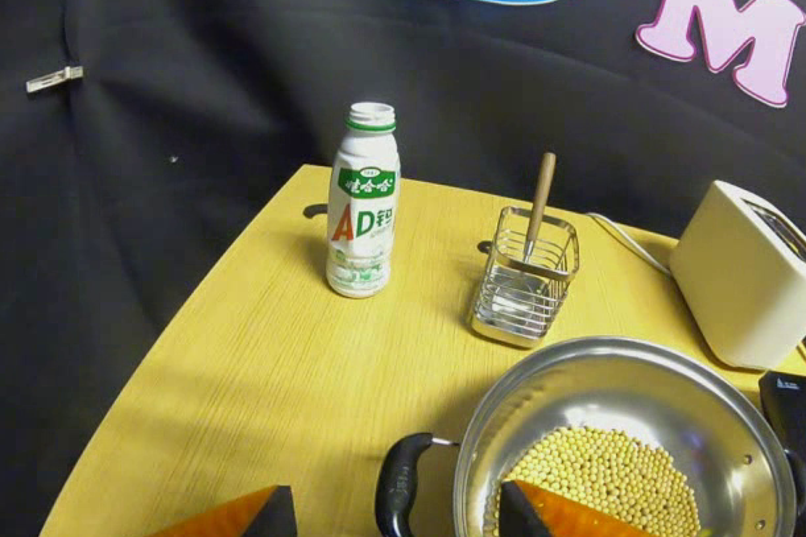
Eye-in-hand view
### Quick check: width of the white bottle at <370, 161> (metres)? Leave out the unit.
0.057

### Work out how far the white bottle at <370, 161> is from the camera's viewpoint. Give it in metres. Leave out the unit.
0.323

